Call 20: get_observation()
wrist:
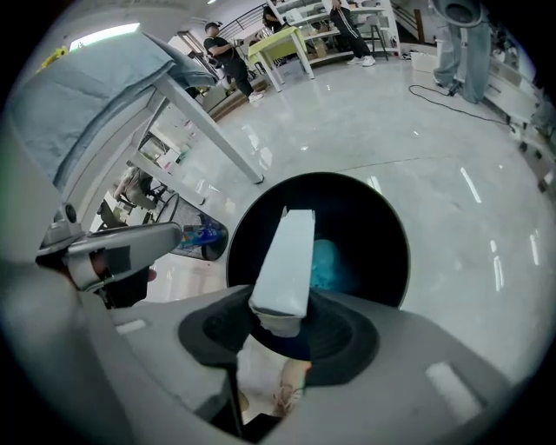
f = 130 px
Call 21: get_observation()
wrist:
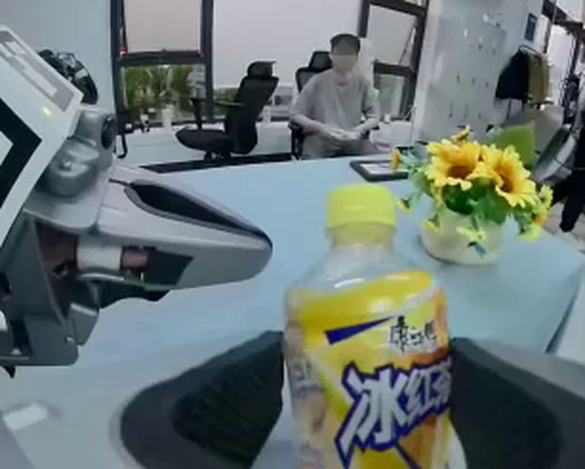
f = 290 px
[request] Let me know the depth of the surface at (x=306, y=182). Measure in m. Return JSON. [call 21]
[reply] {"value_m": 0.619}
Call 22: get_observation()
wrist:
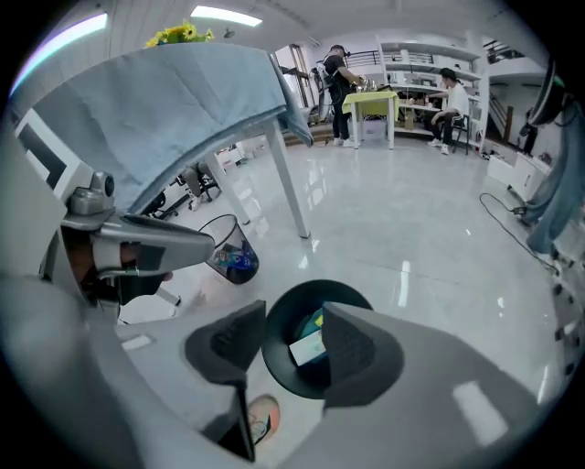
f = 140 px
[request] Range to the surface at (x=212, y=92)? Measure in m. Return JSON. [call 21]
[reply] {"value_m": 2.815}
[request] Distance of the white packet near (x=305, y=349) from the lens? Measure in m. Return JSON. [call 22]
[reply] {"value_m": 0.321}
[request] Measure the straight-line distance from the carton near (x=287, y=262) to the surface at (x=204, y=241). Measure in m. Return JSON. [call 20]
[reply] {"value_m": 0.482}
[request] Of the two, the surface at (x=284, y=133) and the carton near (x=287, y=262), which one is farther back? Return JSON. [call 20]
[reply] {"value": "surface at (x=284, y=133)"}
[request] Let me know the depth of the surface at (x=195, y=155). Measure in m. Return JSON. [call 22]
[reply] {"value_m": 0.200}
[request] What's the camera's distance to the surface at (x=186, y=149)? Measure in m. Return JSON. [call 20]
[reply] {"value_m": 2.533}
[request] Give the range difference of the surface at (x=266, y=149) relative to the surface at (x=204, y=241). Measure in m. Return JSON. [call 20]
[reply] {"value_m": 0.278}
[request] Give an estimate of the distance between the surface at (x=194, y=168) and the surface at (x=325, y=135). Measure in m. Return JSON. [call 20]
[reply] {"value_m": 1.605}
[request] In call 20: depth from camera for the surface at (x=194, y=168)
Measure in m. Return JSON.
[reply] {"value_m": 1.439}
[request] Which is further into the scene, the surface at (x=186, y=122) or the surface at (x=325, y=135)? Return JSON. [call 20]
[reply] {"value": "surface at (x=186, y=122)"}
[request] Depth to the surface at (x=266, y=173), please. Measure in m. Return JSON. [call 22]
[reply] {"value_m": 1.789}
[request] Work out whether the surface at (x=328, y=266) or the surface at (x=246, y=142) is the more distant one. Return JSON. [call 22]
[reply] {"value": "surface at (x=246, y=142)"}
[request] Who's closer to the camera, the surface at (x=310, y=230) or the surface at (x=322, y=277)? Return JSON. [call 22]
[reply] {"value": "surface at (x=322, y=277)"}
